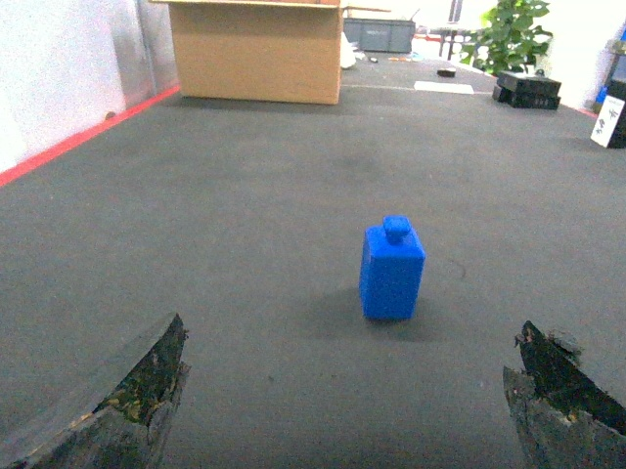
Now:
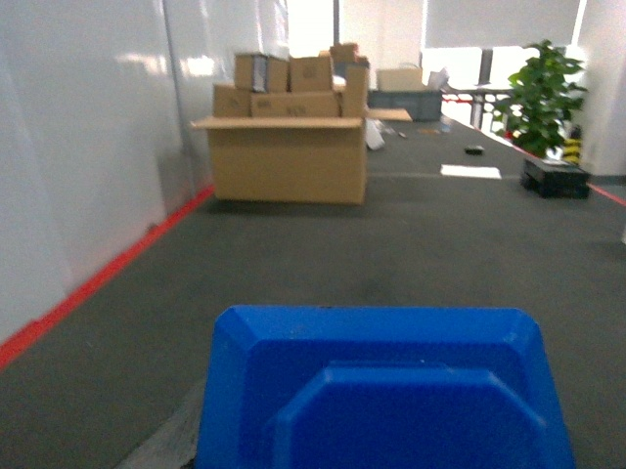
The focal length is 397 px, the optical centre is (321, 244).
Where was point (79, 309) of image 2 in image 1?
[35, 171]
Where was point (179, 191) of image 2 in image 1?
[139, 82]
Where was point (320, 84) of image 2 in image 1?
out of view
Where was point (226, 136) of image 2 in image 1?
[191, 20]
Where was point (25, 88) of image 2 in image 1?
out of view
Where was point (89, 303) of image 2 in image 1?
[46, 167]
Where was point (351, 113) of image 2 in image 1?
[329, 0]
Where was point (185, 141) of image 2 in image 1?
[143, 29]
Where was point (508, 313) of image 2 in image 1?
on the gripper
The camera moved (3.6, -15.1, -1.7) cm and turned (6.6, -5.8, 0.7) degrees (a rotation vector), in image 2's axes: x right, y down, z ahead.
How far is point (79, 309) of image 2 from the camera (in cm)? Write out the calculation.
Same point in image 1: (35, 171)
Lens distortion: small
Without the rotation = (35, 171) rotated by (-6.6, 5.8, -0.7) degrees = (95, 224)
Disparity in y = 224 − 309 = -85 px
Pixels from centre = 224 − 244 = -20 px
Depth = (focal length × move down − pixels from centre × move ahead) ÷ disparity = (397 × (-15.1) − (-20) × (-1.7)) ÷ (-85) = (-5994.7 − 34) ÷ (-85) = -6028.7 ÷ (-85) = 70.9 cm
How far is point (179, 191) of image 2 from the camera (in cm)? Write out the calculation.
Same point in image 1: (139, 82)
Lens distortion: small
Without the rotation = (139, 82) rotated by (-6.6, 5.8, -0.7) degrees = (190, 140)
Disparity in y = 140 − 191 = -51 px
Pixels from centre = 140 − 244 = -104 px
Depth = (focal length × move down − pixels from centre × move ahead) ÷ disparity = (397 × (-15.1) − (-104) × (-1.7)) ÷ (-51) = (-5994.7 − 176.8) ÷ (-51) = -6171.5 ÷ (-51) = 121.0 cm
